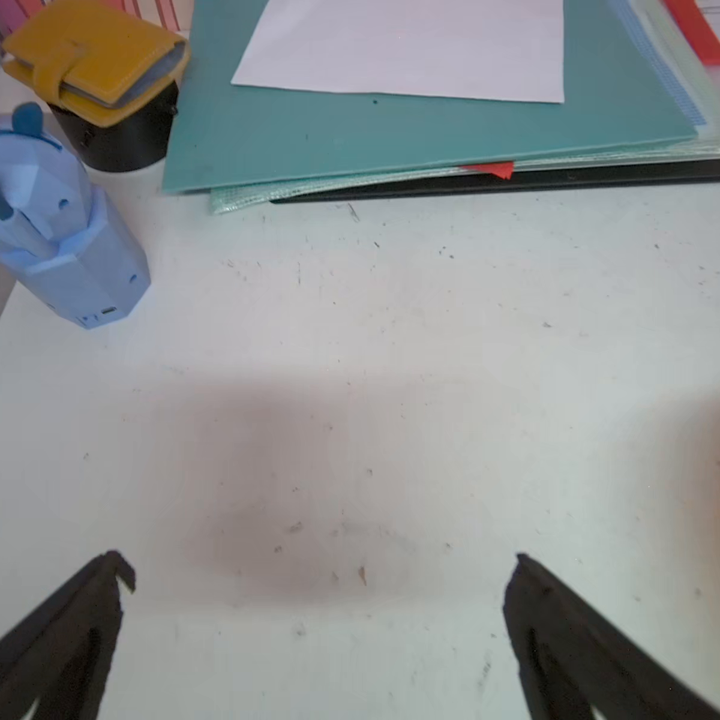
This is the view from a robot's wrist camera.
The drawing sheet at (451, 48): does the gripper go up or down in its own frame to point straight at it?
Move up.

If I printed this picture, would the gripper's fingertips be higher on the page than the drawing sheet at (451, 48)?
No.

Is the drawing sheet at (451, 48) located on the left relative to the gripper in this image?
no

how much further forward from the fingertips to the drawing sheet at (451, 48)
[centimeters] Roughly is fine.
26 centimeters along the approach axis.

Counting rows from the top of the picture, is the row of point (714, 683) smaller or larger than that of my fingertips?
The row number is larger for point (714, 683).

